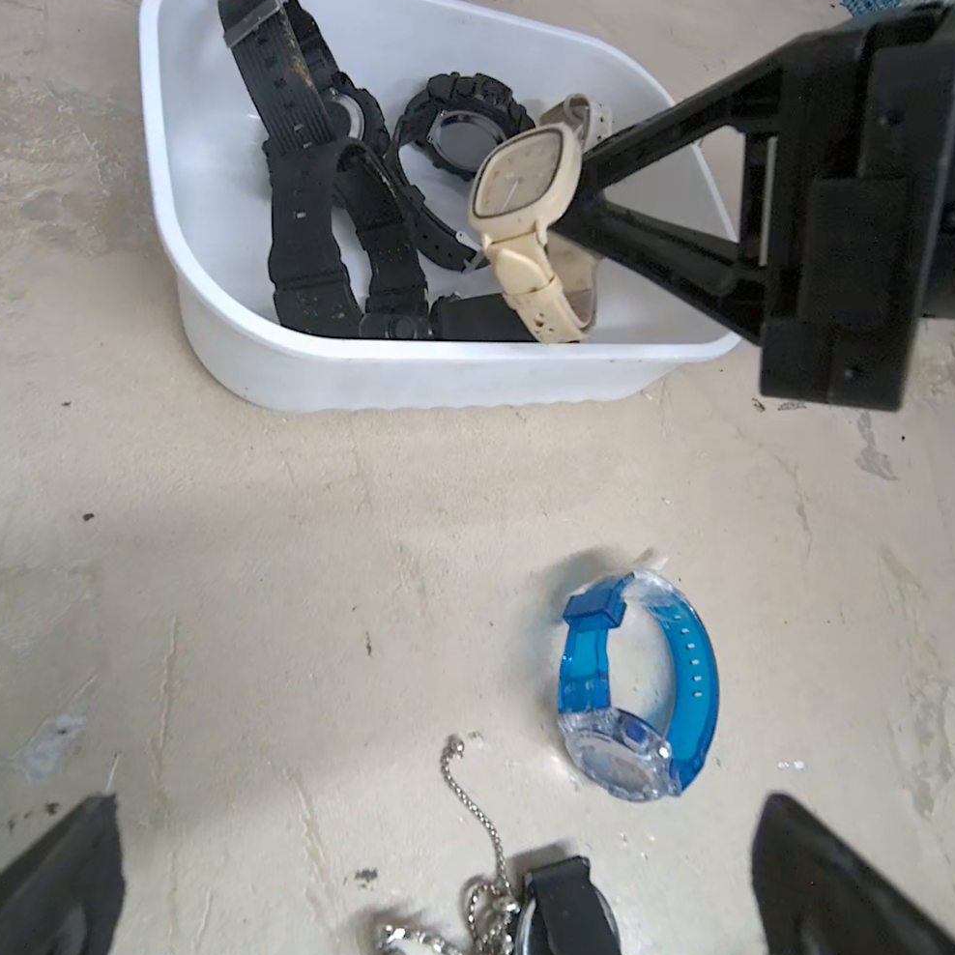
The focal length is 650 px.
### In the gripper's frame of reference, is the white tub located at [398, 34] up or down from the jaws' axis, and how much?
Up 11.2 centimetres

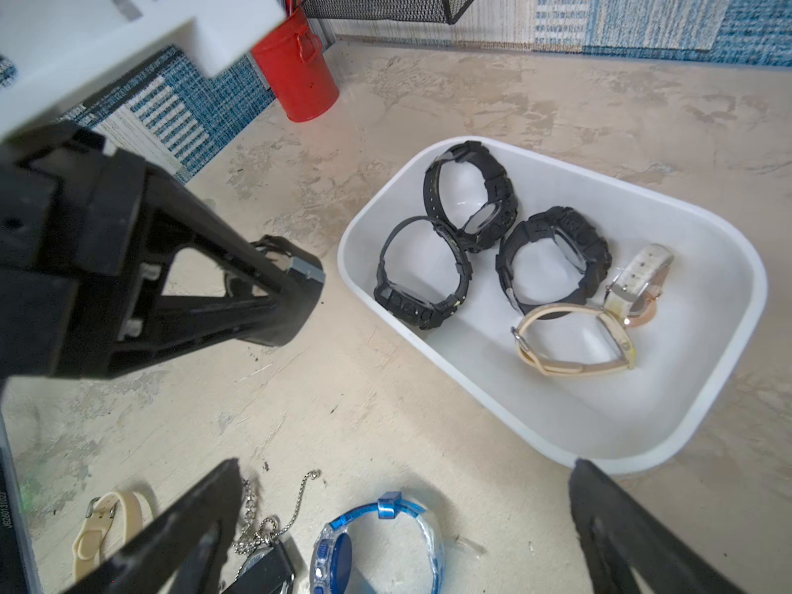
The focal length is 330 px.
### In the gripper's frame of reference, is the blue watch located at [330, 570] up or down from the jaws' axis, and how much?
Down 13.3 centimetres

